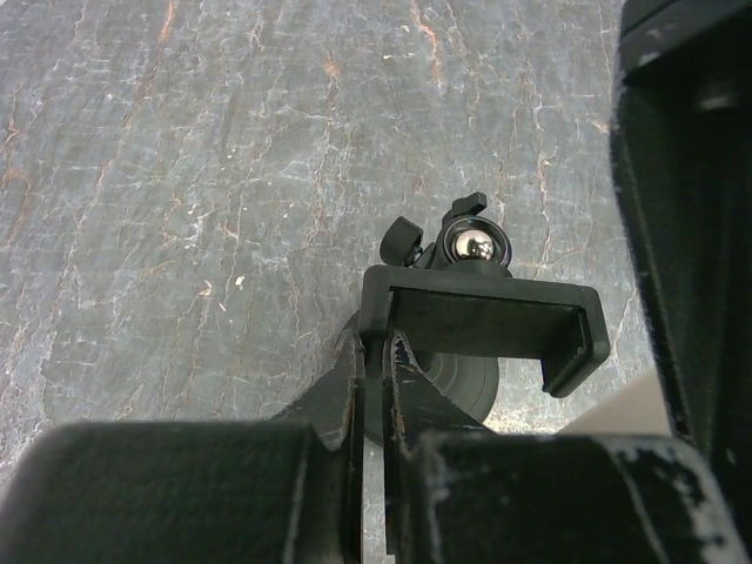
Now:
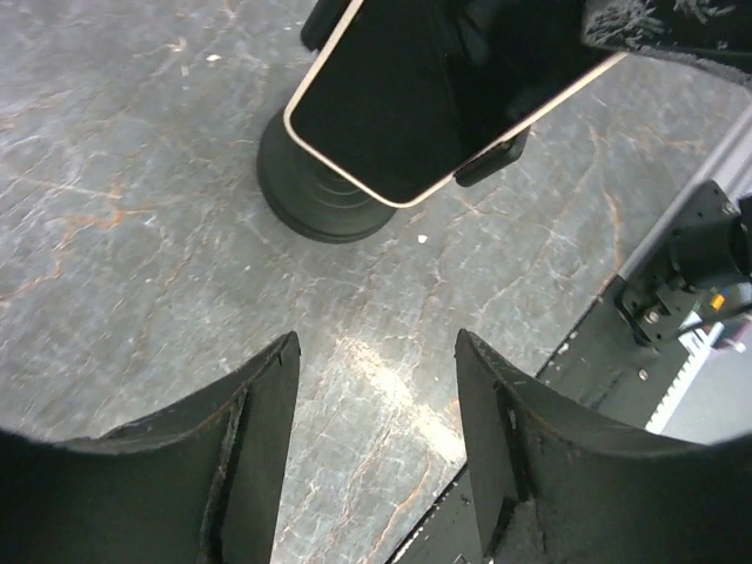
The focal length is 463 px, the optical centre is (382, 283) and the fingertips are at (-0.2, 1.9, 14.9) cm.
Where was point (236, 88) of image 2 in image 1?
[272, 294]
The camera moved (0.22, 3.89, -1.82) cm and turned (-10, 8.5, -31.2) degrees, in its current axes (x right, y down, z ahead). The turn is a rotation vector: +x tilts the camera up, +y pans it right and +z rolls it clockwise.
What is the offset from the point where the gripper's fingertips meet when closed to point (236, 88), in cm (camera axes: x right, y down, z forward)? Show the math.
In image 1: (272, 294)
Lens distortion: small
Corrected for the turn = (272, 294) rotated by (10, -8.5, 31.2) degrees = (230, 133)
Parallax in y = 133 − 88 = 45 px
Pixels from centre = 133 − 283 = -150 px
Depth = (focal length × move down − pixels from centre × move ahead) / parallax = (463 × 3.89 − (-150) × (-1.82)) / 45 = (1801.07 − 273) / 45 = 1528.07 / 45 = 34.0 cm
Right of the camera ≈ -10.8 cm
Down from the camera ≈ -14.5 cm
From the fingertips = (right, down, depth) − fingertips = (-10.8, -14.5, 34.0) − (-0.2, 1.9, 14.9) = (-10.6, -16.4, 19.1) cm
Between the fingers? no
